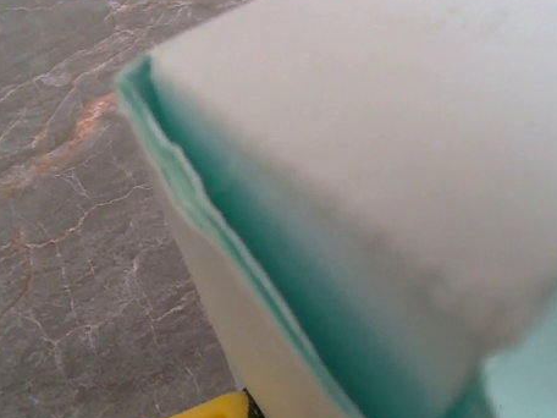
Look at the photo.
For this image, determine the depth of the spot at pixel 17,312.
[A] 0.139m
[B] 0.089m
[A] 0.139m
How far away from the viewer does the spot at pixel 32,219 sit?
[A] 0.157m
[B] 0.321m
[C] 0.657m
[A] 0.157m
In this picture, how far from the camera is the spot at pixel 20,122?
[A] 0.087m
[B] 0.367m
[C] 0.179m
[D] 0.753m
[C] 0.179m
